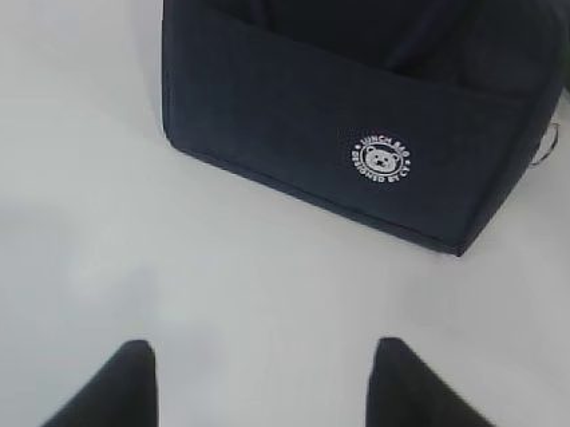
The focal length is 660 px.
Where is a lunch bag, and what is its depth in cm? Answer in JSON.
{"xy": [357, 62], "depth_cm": 34.3}
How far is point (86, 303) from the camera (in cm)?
38.4
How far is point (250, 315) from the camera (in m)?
0.387
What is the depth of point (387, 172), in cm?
38.4
